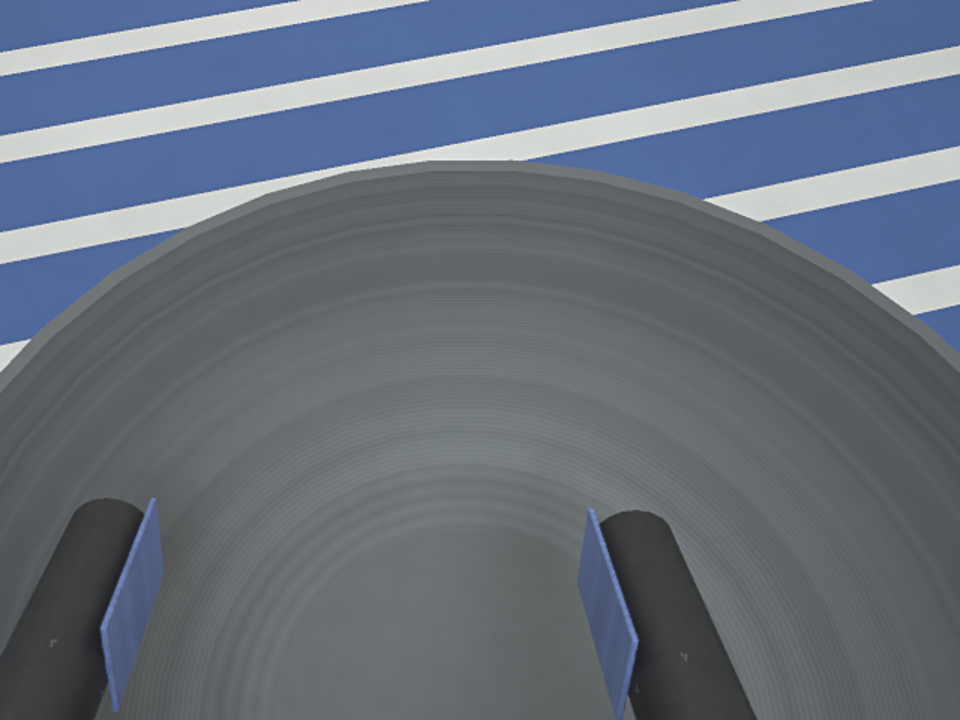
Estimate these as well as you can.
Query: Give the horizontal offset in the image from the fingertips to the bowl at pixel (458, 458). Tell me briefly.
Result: 1.9 cm right, roughly.
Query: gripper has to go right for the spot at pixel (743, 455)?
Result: yes
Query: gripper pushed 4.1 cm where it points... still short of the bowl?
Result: yes
